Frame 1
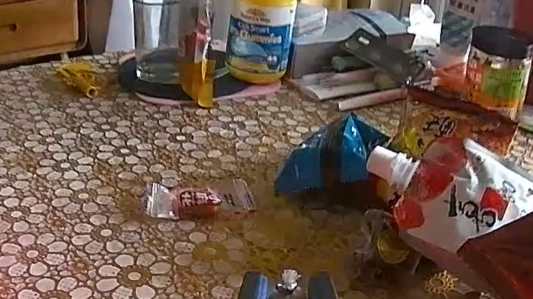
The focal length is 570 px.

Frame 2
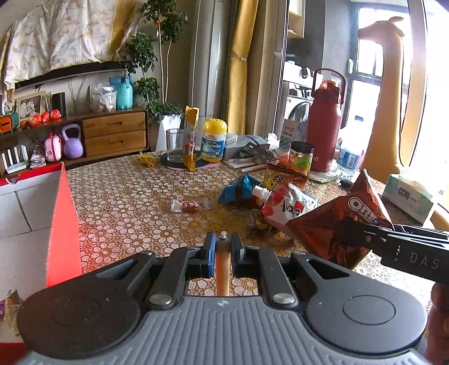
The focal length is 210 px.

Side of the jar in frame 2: right.
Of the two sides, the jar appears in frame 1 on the right.
